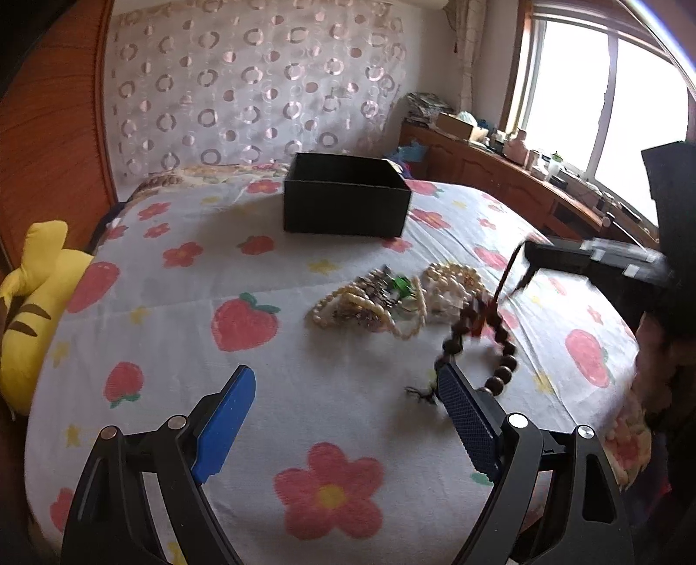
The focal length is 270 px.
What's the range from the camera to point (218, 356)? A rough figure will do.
15 centimeters
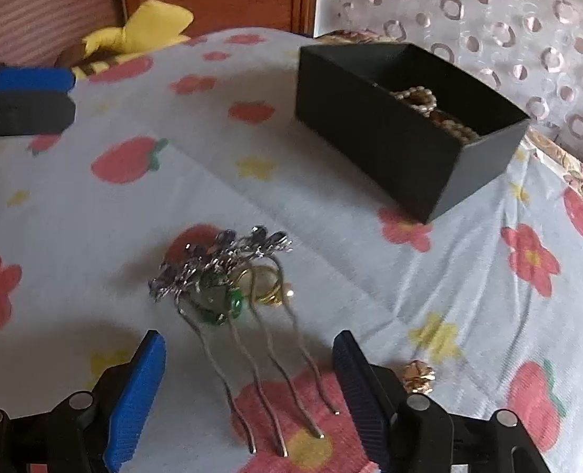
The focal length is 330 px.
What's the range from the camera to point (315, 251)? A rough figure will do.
16 centimeters
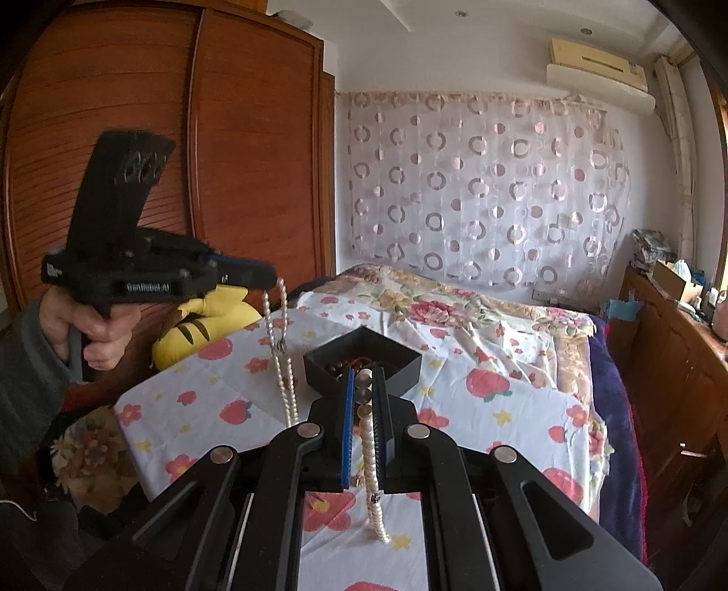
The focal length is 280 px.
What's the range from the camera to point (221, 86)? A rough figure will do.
69 centimeters
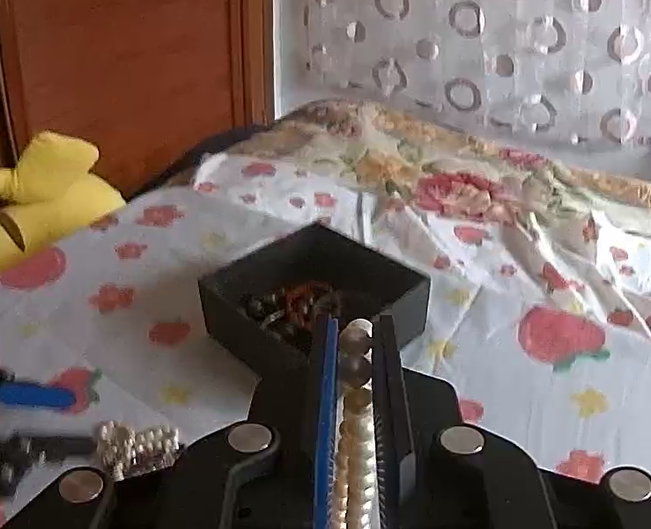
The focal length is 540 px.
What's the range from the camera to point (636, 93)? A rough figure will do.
175 centimeters
